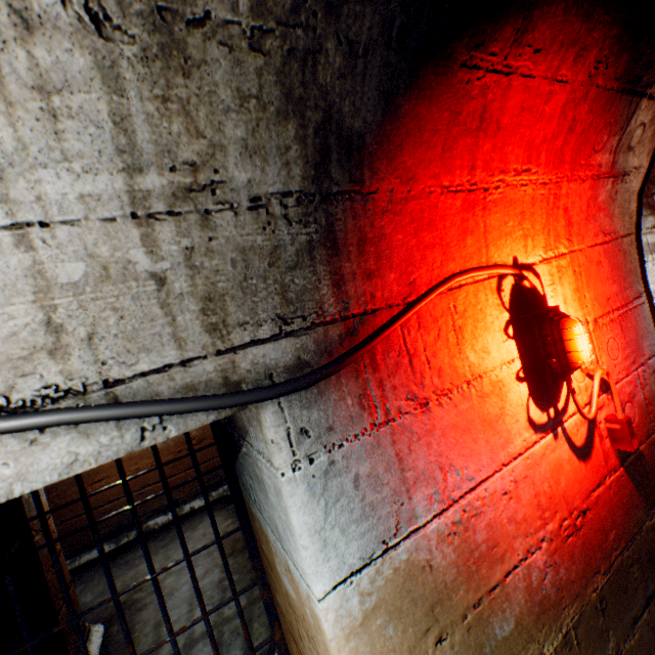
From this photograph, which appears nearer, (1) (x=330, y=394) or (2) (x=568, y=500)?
(1) (x=330, y=394)

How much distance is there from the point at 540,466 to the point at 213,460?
16.9 feet

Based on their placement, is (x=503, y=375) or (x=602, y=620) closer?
(x=503, y=375)

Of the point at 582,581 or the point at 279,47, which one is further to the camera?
the point at 582,581

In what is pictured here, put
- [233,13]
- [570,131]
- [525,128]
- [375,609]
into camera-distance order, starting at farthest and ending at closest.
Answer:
[570,131]
[525,128]
[375,609]
[233,13]

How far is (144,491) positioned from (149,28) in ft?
19.0

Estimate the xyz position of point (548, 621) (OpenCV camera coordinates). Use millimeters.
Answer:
(801, 1069, 1189)

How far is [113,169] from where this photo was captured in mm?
609

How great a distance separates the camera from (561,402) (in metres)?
1.37

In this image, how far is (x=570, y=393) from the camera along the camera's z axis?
4.20 ft

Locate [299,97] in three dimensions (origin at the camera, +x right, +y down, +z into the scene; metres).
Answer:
(-0.06, -0.50, 0.72)

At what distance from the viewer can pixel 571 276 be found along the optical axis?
1488mm

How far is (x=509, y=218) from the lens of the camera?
4.12 ft

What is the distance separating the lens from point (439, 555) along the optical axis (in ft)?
3.30

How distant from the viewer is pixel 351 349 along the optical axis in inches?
35.9

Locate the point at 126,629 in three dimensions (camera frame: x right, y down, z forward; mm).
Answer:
(-883, 1327, 1438)

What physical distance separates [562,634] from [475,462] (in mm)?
780

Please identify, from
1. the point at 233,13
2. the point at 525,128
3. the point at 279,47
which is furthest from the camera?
the point at 525,128

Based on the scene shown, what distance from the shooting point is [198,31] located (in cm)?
58

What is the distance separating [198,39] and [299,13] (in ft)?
0.68

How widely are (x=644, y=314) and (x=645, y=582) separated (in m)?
1.30

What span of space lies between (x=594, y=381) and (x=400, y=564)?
109 centimetres

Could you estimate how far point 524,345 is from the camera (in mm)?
1300
